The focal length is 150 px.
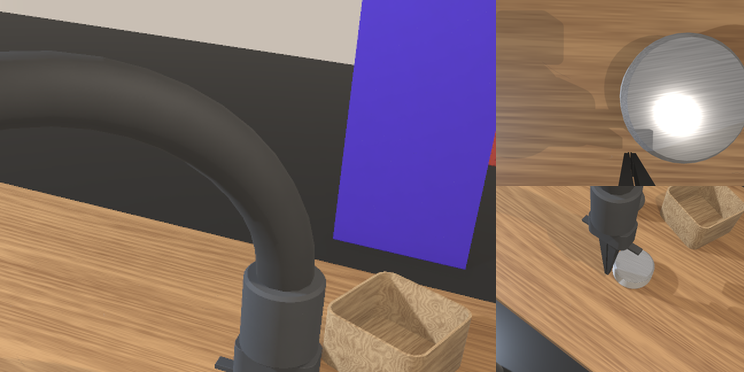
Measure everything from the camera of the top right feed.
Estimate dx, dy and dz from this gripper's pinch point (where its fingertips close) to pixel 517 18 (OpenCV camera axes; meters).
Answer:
(-0.090, -0.108, 0.012)

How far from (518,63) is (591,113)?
0.073m

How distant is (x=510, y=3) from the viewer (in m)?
0.123

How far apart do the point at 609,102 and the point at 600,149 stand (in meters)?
0.042

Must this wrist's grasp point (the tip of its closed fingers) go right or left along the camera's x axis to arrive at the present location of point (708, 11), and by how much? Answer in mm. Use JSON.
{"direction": "right", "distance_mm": 66}

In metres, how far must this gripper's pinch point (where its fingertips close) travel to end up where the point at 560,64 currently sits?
0.092

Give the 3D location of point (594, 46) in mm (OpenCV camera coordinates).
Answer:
(-21, -39, 126)

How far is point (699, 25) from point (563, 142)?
5.91 inches

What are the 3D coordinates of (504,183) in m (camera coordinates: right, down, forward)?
(-0.100, 0.077, 0.132)

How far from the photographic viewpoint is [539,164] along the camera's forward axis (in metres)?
0.131

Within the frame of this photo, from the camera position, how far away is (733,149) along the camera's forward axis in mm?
134

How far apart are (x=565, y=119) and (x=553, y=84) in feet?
0.101

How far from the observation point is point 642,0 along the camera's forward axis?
0.410 ft

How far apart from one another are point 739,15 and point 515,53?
18.7 centimetres

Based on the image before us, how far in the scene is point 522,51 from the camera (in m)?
0.126

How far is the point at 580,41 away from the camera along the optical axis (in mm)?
126

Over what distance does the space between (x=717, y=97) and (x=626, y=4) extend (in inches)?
3.84

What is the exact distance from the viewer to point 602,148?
13.2 centimetres

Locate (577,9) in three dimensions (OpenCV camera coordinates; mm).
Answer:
(-34, -68, 125)

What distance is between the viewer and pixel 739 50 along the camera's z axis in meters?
0.129

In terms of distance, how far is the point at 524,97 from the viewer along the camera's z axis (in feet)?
0.420
